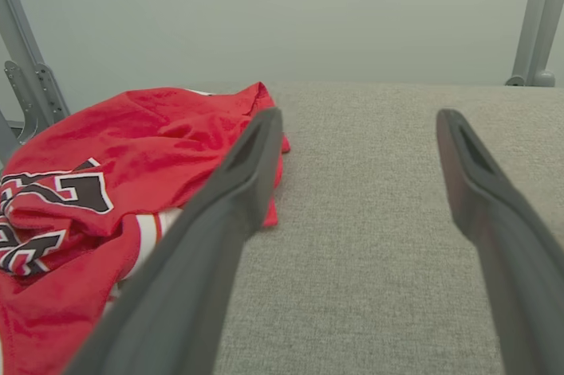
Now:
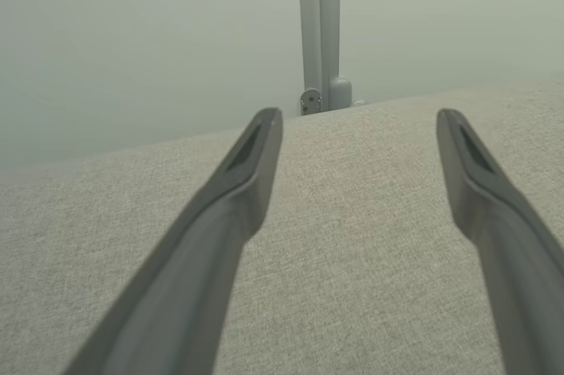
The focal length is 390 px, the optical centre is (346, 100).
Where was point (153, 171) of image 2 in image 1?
[434, 96]
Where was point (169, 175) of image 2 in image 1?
[446, 100]
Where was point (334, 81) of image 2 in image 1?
[540, 73]
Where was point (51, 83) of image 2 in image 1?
[325, 36]
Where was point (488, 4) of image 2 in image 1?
out of view
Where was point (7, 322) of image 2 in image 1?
[376, 149]
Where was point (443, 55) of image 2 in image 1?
out of view
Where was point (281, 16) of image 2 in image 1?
[508, 7]
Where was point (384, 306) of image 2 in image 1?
out of view
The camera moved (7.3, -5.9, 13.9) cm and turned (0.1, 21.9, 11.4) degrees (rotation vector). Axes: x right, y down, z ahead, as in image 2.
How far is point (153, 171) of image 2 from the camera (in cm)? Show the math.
In image 1: (434, 96)
Lens distortion: small
Without the rotation = (434, 96) rotated by (-0.1, -21.9, -11.4) degrees = (281, 94)
Disparity in x = 281 - 153 = 128 px
Pixels from centre = 281 - 346 = -65 px
Depth = (focal length * move right - pixels from centre * move ahead) / disparity = (390 * 7.3 - (-65) * 13.9) / 128 = (2847 - (-903.5)) / 128 = 3750.5 / 128 = 29.3 cm
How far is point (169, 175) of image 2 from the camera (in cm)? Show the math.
In image 1: (446, 100)
Lens distortion: small
Without the rotation = (446, 100) rotated by (-0.1, -21.9, -11.4) degrees = (294, 96)
Disparity in x = 294 - 169 = 125 px
Pixels from centre = 294 - 346 = -52 px
Depth = (focal length * move right - pixels from centre * move ahead) / disparity = (390 * 7.3 - (-52) * 13.9) / 125 = (2847 - (-722.8)) / 125 = 3569.8 / 125 = 28.6 cm
